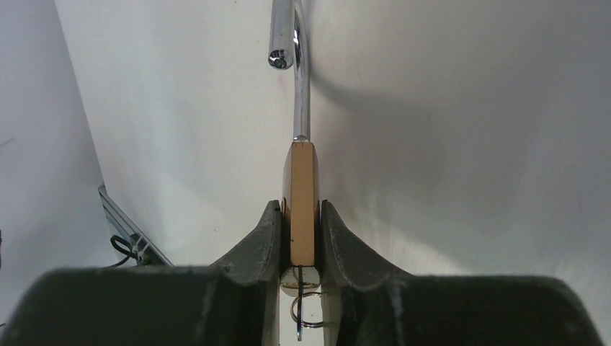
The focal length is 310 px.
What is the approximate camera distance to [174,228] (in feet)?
1.231

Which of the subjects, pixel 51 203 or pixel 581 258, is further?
pixel 51 203

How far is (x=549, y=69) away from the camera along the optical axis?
0.091m

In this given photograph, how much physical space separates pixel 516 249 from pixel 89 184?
754 mm

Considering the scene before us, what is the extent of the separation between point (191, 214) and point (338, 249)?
0.269 meters

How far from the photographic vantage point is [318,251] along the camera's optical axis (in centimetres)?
11.2

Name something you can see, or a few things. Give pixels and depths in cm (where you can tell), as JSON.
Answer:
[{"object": "wire ring", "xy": [300, 282]}, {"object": "brass padlock", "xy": [300, 187], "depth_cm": 11.6}]

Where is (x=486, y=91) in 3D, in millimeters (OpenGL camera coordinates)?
(60, 28, -104)

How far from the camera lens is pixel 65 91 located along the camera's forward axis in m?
0.569

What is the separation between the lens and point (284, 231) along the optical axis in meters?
0.111

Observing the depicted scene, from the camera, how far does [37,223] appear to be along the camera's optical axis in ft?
1.968

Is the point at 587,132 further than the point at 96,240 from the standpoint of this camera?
No

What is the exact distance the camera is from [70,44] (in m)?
0.492

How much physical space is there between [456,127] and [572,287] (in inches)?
2.57

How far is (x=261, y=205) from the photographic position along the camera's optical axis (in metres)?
0.222

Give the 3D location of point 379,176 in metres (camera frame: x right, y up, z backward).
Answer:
(0.033, -0.001, -0.144)

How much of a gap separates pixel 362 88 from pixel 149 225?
16.52 inches

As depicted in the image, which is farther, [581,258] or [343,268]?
[581,258]
